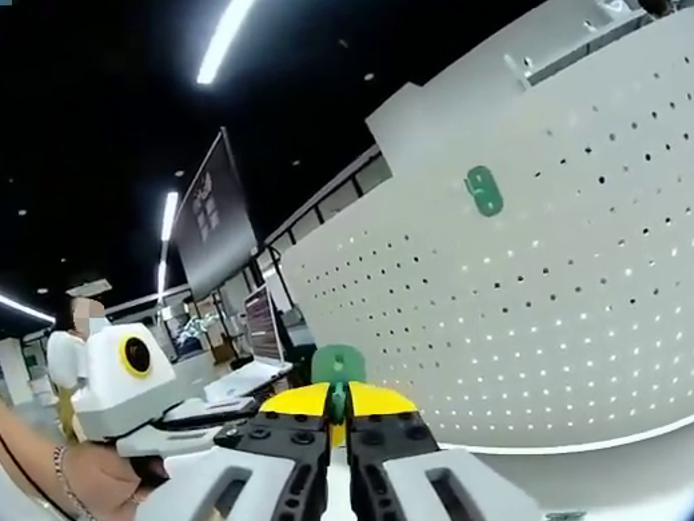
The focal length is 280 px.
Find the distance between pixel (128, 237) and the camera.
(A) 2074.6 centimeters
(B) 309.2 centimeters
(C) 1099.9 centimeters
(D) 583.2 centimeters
B
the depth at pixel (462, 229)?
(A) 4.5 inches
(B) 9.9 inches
B
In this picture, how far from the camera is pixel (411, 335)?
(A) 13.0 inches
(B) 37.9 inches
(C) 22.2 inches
A
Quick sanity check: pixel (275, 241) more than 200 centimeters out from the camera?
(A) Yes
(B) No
A
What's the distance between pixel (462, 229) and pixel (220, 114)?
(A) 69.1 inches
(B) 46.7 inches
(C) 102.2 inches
C
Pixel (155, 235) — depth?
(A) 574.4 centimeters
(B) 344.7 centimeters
B
